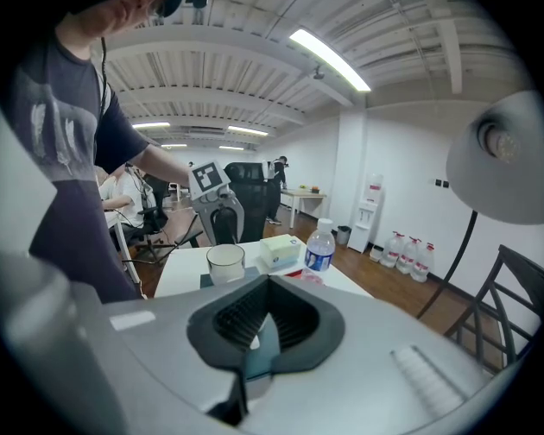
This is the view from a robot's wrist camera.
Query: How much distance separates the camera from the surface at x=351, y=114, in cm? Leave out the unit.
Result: 188.7
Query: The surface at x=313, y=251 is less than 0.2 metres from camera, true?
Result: no
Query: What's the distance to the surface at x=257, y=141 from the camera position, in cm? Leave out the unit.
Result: 501.8
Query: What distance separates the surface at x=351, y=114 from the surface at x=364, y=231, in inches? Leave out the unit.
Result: 88.7
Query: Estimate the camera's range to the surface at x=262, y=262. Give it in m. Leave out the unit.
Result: 0.481
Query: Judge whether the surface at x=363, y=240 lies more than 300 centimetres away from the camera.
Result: no
